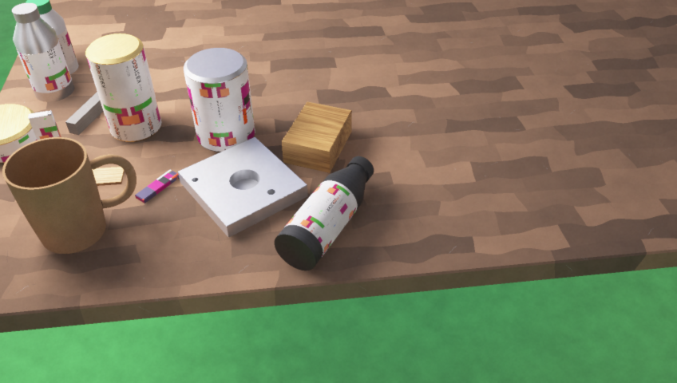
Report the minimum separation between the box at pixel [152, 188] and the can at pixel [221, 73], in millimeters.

55 mm.

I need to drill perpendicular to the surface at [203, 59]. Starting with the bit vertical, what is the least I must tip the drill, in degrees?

0°.

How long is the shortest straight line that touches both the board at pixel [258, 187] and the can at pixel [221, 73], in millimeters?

7 mm.

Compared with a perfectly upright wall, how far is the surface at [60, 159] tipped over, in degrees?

2°.

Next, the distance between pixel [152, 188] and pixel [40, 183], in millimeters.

119 mm.

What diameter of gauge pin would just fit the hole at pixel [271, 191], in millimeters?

9 mm.

